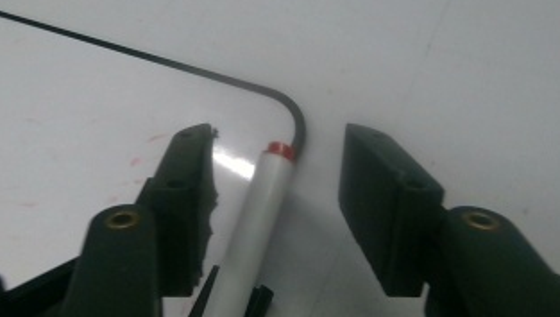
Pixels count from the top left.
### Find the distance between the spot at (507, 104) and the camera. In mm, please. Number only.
143

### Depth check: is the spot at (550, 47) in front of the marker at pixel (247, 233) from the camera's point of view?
no

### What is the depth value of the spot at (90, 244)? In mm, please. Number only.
61

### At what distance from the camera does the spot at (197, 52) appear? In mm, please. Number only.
168

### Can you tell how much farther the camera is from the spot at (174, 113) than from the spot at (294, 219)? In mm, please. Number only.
21

